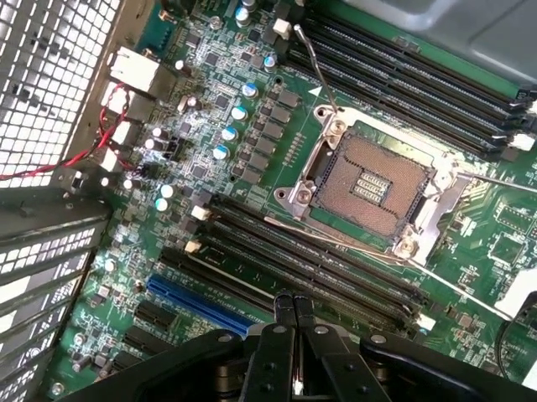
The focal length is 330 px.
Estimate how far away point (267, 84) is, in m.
0.202
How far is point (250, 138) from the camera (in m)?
0.205
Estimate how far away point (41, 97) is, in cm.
14.7
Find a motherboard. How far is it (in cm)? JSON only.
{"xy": [210, 109], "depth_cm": 20.6}
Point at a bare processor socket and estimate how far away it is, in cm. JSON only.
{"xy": [374, 181], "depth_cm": 20.1}
